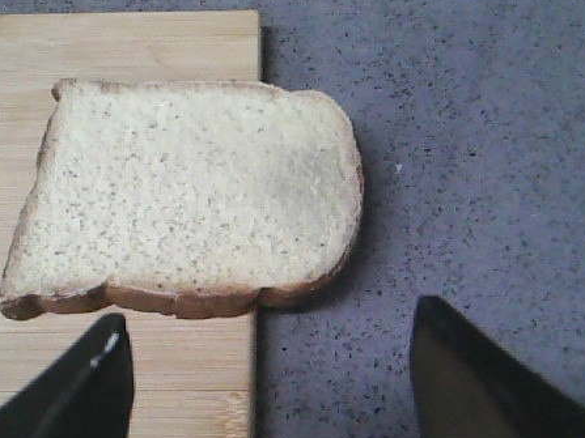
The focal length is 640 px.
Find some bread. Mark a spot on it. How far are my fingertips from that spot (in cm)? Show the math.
Where the fingertips would meet: at (280, 355), depth: about 11.7 cm
Bread: at (185, 199), depth: about 26.4 cm
Ahead = object depth - fingertip depth = 26.4 - 11.7 = 14.7 cm
Right of the fingertips: about -3.5 cm
Down from the fingertips: about -2.3 cm
Distance = sqrt(ahead^2 + right^2 + down^2) = sqrt(14.7^2 + (-3.5)^2 + (-2.3)^2) = 15.3 cm
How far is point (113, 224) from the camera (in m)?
0.259
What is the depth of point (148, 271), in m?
0.247
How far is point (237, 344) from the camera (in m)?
0.247
